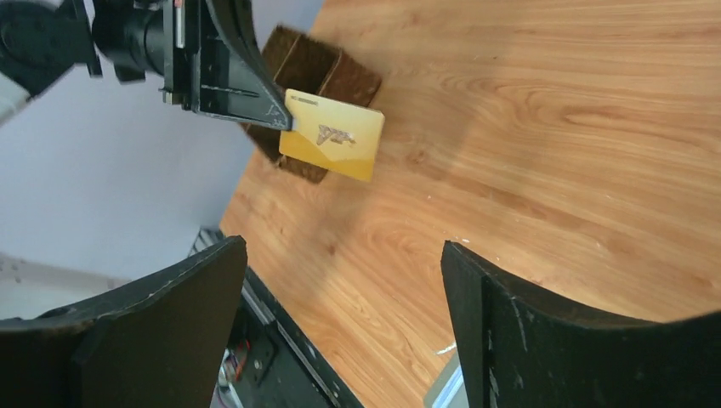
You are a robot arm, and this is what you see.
Operator: how far left-right is the pale tan credit card at column 332, row 140 relative to the hand
Robot: left 1.4 centimetres
Operator: How much reach is still needed along the approach axis to get level with the pale tan credit card at column 332, row 140?
Robot: 13.6 centimetres
